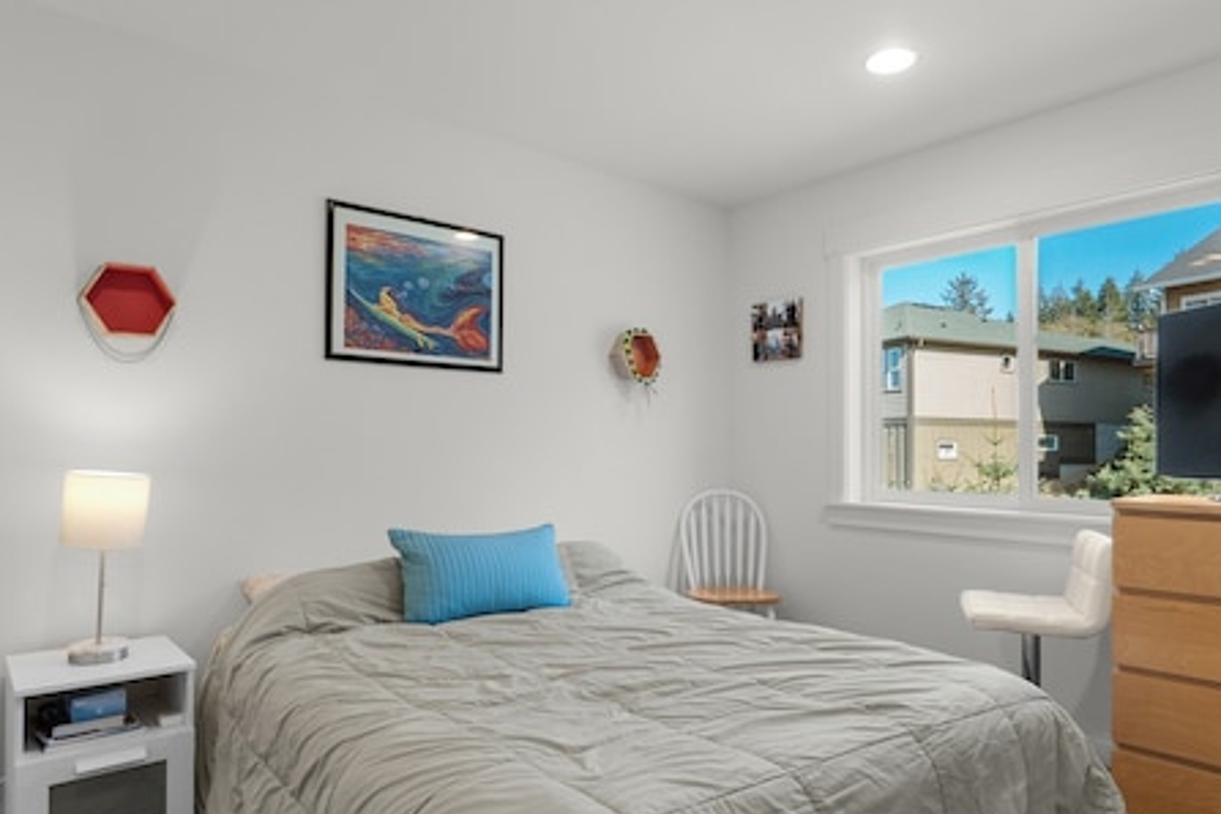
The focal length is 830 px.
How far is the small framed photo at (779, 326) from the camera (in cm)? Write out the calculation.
Edges: (777, 301), (776, 361)
Real span ≈ 30.8 cm
Span in the image = √((777 − 776)² + (361 − 301)²) = 60 px
Distance from the camera = focal length × real span / span in the image = 830 × 30.8 / 60 = 426.1 cm
